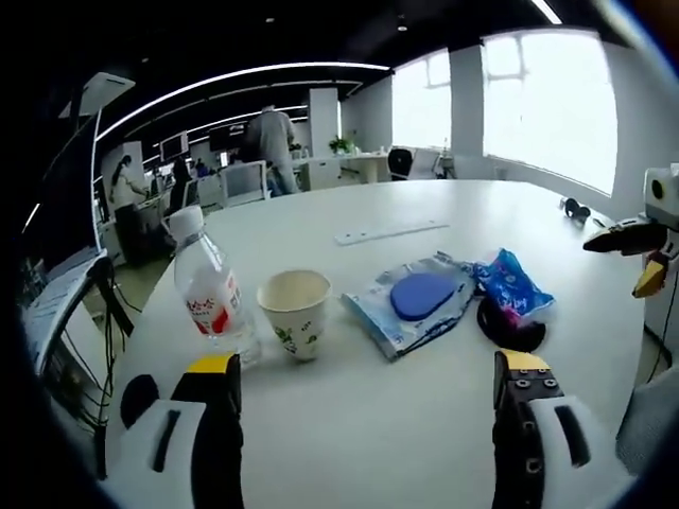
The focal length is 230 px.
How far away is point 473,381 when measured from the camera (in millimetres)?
187

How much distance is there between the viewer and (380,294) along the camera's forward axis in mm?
308

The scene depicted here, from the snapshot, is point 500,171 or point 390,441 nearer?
point 390,441

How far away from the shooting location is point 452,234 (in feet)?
1.638

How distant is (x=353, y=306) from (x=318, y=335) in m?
0.068

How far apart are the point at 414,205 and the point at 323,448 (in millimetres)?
698

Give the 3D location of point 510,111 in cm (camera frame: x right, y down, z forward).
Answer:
(172.7, -171.1, 169.8)

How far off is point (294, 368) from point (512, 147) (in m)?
2.836

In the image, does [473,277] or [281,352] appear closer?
[281,352]

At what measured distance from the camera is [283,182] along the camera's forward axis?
93.43 inches

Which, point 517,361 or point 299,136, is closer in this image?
point 517,361

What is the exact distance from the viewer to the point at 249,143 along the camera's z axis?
1.907 metres

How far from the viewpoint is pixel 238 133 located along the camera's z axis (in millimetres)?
2449

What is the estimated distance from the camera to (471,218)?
1.965 feet

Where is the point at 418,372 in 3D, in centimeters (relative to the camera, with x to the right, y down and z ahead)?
(6.0, 11.5, 20.6)

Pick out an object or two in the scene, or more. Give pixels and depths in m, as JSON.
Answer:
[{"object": "round white table", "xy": [404, 415], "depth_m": 0.166}, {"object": "red label", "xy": [209, 303], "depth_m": 0.157}, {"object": "white power strip", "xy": [385, 231], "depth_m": 0.522}]

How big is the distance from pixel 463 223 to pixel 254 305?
0.541 meters

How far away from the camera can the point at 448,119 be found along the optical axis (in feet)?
8.712
